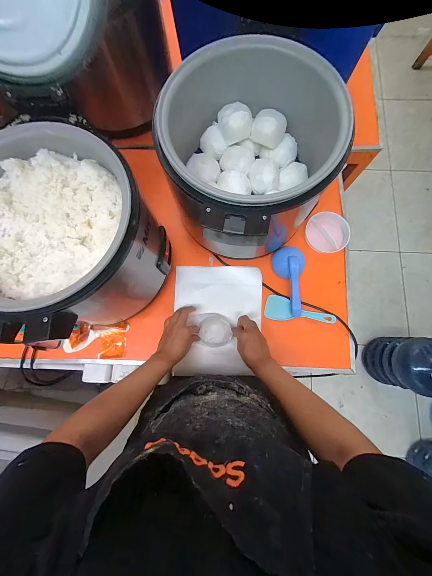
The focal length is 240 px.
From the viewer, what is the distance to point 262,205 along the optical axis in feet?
1.392

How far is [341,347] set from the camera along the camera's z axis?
66.3 centimetres

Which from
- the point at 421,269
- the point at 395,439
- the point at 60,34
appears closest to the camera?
the point at 60,34

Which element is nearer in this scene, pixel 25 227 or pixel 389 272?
pixel 25 227

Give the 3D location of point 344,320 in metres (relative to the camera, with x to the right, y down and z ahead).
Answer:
(0.367, 0.093, 0.676)

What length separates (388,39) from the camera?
155.2 centimetres

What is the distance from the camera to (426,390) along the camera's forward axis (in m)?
1.053

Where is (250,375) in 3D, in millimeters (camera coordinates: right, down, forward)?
(93, 234, 636)

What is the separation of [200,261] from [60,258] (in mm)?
365

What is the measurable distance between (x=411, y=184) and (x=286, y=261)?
58.70 inches

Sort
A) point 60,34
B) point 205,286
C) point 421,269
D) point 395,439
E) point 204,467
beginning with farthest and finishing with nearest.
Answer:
point 421,269 > point 395,439 > point 205,286 > point 60,34 > point 204,467

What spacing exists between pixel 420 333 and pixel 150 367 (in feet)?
5.624

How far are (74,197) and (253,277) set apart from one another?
0.474m

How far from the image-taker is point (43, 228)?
1.598 feet

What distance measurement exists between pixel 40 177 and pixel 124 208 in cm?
20.9

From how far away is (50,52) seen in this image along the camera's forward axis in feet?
1.248

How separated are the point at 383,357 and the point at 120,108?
1564 mm

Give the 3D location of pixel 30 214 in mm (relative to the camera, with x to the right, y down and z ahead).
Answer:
(-377, -150, 479)

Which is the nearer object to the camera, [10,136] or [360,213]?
[10,136]

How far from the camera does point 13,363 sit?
27.41 inches

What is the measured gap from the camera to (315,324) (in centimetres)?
69.8

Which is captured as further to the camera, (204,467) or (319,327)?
(319,327)

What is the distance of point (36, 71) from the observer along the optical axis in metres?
0.396
